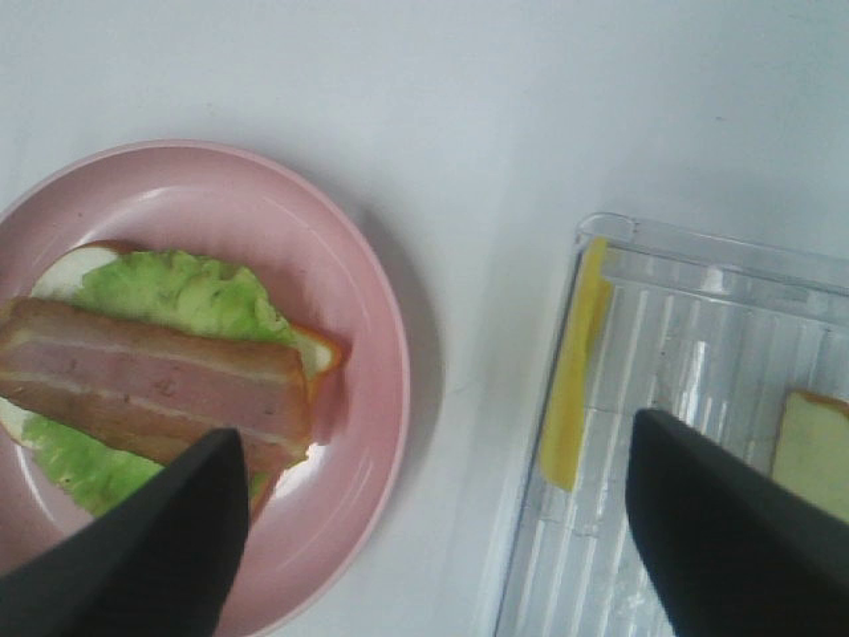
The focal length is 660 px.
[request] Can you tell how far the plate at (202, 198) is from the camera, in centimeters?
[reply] About 28.9 centimeters
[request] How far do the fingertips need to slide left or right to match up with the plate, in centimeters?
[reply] Left: 9.3 centimeters
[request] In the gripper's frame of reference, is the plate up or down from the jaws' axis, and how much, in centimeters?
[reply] Up: 0.8 centimeters
